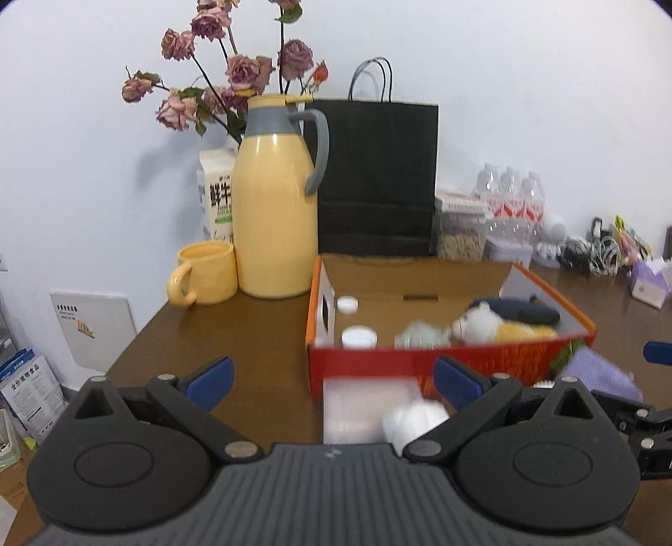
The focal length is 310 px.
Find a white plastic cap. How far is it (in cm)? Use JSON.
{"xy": [355, 336], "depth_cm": 35.3}
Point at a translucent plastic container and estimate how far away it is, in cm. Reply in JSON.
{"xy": [465, 216], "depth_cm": 54.4}
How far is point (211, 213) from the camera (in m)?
0.514
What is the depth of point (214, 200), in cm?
50.7
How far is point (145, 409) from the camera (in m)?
0.079
